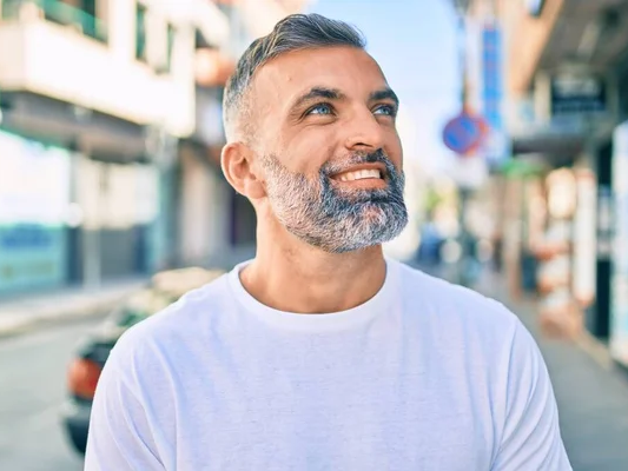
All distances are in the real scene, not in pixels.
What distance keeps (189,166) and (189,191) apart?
3.12ft

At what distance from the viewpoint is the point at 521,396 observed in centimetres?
161

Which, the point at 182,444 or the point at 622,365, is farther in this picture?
the point at 622,365

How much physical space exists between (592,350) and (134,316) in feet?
23.5

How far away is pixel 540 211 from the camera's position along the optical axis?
55.3 ft

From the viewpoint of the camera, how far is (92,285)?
2088cm

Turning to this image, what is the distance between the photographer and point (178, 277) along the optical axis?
5.93 m

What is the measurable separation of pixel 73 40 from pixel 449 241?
25.8m

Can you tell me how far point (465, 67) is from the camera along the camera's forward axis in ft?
127

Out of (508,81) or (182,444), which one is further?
(508,81)

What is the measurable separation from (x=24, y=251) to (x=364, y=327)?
1810cm

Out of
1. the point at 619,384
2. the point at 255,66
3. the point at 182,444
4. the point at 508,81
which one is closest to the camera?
the point at 182,444

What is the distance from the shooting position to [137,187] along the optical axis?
24933mm

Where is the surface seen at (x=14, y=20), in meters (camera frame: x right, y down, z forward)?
(-6.30, -4.53, 15.84)

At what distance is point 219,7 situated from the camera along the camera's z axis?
27.7 m

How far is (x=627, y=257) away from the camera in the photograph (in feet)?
29.3

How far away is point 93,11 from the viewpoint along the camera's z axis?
1883 centimetres

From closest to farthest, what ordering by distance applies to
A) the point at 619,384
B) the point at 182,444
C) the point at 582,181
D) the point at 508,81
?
the point at 182,444 < the point at 619,384 < the point at 582,181 < the point at 508,81

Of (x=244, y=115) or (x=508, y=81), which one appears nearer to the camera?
(x=244, y=115)

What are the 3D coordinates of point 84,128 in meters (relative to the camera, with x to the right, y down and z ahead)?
(-5.96, -2.77, 19.54)

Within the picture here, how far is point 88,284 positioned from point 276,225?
2008 cm

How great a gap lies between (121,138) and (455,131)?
12.4 metres

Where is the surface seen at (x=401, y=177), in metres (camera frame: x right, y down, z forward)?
(0.20, -0.14, 1.77)
